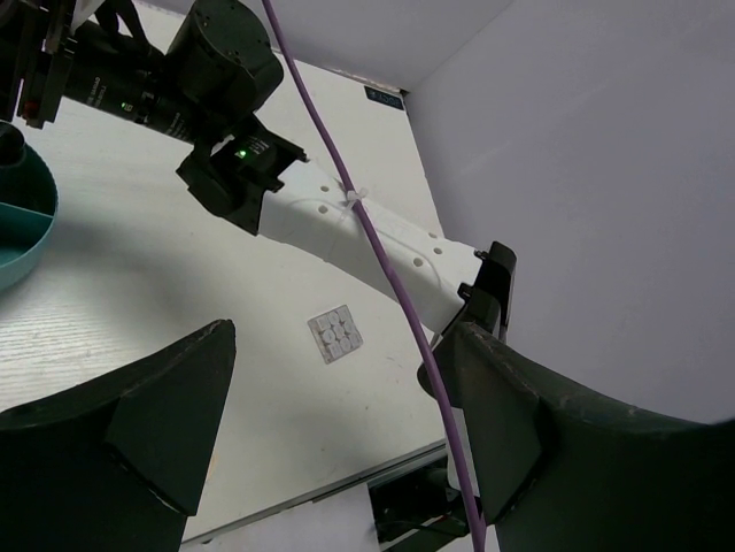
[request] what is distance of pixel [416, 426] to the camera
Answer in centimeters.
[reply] It's roughly 70 cm from the lens.
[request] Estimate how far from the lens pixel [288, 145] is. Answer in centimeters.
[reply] 38 cm.
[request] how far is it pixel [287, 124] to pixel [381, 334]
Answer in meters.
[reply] That's roughly 0.37 m.
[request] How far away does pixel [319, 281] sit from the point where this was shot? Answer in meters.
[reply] Roughly 0.67 m.
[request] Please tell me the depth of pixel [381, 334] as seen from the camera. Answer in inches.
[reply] It's 28 in away.
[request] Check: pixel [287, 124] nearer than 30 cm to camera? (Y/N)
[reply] N
